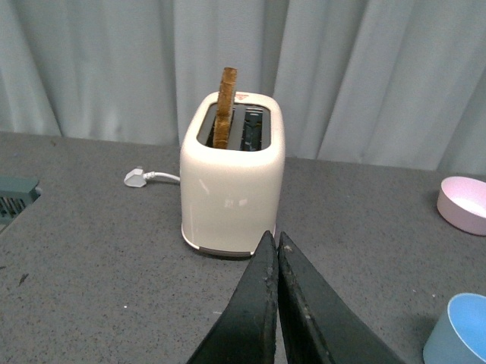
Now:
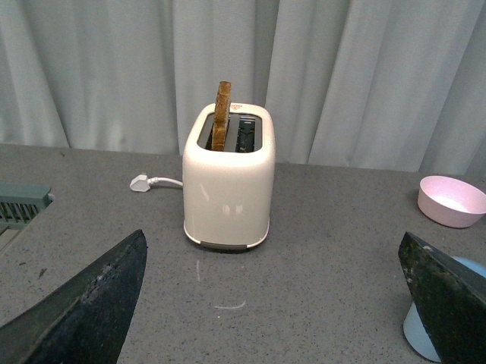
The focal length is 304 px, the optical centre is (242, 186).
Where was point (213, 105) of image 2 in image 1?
[215, 94]
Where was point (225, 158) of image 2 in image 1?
[228, 156]
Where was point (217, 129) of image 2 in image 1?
[220, 123]
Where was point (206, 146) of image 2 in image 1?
[207, 142]
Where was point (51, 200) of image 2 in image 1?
[38, 194]
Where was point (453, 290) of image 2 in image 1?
on the gripper
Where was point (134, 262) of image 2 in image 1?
on the gripper
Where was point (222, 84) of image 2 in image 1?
[226, 71]
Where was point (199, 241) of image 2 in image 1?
[198, 246]
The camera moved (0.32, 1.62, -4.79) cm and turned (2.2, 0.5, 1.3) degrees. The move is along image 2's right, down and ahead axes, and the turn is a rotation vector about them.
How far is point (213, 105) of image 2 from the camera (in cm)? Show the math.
In image 1: (215, 94)
Lens distortion: small
Without the rotation = (215, 94) rotated by (-2.2, -0.5, -1.3) degrees = (211, 107)
Disparity in x = 211 - 213 = -2 px, too small to triangulate
Depth ≈ 52.0 cm
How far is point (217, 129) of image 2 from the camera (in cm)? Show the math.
In image 1: (220, 123)
Lens distortion: small
Without the rotation = (220, 123) rotated by (-2.2, -0.5, -1.3) degrees = (216, 136)
Disparity in y = 136 - 129 = 7 px, too small to triangulate
Depth ≈ 38.5 cm
